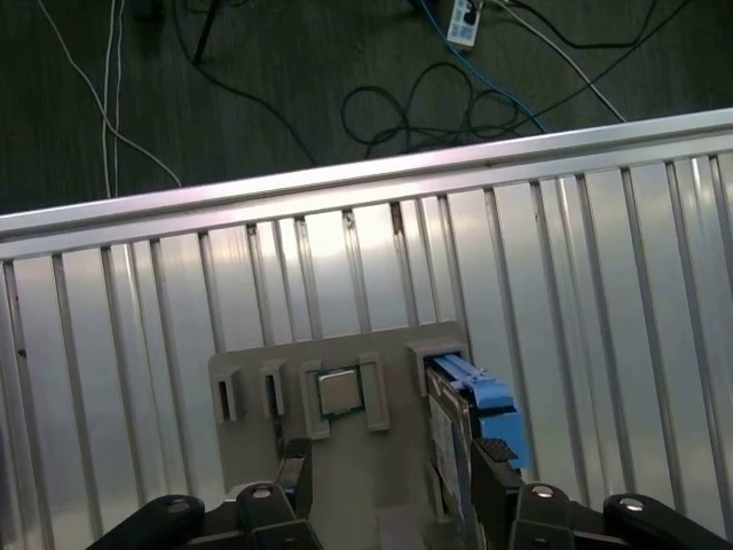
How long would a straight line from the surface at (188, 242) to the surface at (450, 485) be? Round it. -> The distance is about 11 inches.
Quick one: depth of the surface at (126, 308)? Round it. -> Maybe 15 inches.
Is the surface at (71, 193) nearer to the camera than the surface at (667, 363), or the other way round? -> The surface at (667, 363) is the nearer one.
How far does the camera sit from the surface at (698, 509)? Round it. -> Estimated at 15 inches.
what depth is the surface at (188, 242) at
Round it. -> Estimated at 15 inches.
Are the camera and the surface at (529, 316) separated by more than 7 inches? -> Yes
